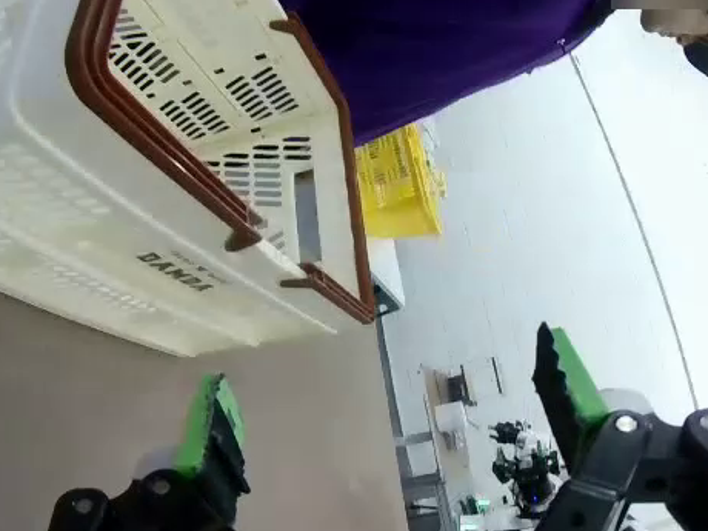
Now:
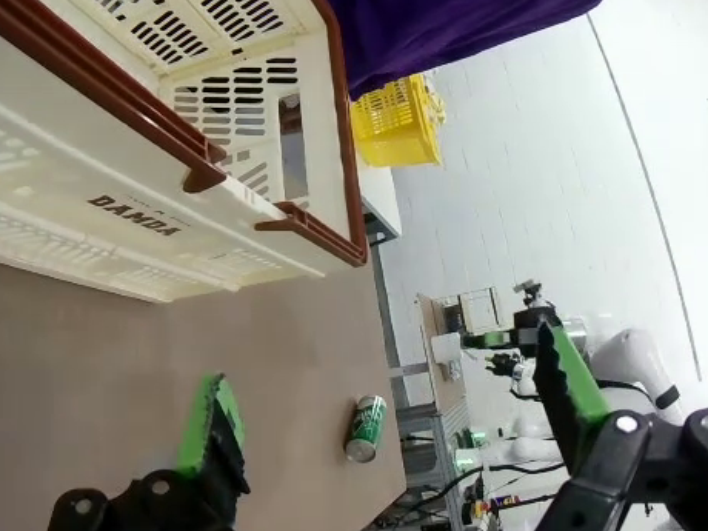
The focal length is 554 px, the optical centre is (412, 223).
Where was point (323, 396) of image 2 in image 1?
[331, 454]
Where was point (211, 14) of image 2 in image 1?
[234, 96]
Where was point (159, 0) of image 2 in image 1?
[187, 82]
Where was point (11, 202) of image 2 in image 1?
[72, 254]
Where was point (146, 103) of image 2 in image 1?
[200, 172]
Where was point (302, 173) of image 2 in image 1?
[315, 240]
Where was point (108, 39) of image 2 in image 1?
hidden
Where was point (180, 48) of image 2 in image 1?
[204, 126]
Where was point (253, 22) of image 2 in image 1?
[271, 104]
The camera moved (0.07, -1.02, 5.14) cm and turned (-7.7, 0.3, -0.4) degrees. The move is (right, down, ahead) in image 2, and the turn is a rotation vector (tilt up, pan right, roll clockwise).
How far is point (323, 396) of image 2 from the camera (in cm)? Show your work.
In image 1: (331, 454)
Lens distortion: too large to triangulate
Estimated depth ≈ 78.7 cm
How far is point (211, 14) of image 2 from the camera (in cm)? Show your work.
In image 1: (234, 96)
Lens distortion: too large to triangulate
Estimated depth ≈ 47.2 cm
